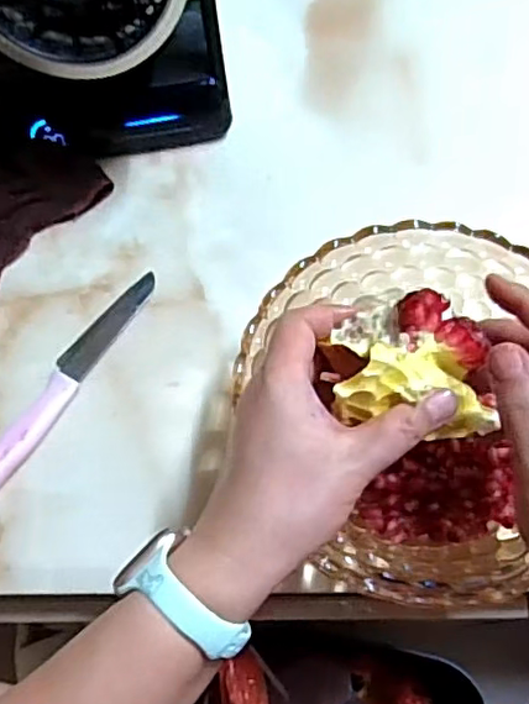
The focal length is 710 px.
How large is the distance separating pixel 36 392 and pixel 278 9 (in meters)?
0.364

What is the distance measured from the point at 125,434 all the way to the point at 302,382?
184 mm

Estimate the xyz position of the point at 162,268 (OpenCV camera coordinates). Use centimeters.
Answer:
(-7.1, -5.6, 52.7)

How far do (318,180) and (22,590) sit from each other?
1.178 feet

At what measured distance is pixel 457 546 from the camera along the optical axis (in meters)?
0.416

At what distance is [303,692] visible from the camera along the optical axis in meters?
0.628

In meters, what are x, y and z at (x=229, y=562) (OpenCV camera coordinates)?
(-0.015, 0.092, 0.299)

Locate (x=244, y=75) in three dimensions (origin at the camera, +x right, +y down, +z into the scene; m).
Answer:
(-0.013, -0.211, 0.591)

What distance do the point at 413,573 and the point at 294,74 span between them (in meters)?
0.401

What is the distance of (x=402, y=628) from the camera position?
2.691ft

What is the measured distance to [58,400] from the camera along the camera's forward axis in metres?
0.485

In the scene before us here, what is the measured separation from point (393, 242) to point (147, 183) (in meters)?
0.199

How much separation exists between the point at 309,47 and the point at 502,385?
39.2 centimetres

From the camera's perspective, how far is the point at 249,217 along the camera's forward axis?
0.549 metres

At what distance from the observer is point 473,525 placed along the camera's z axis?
0.417 meters

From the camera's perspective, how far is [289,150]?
0.570 meters

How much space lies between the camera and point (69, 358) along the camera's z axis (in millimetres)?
499

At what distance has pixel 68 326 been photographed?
1.673 ft
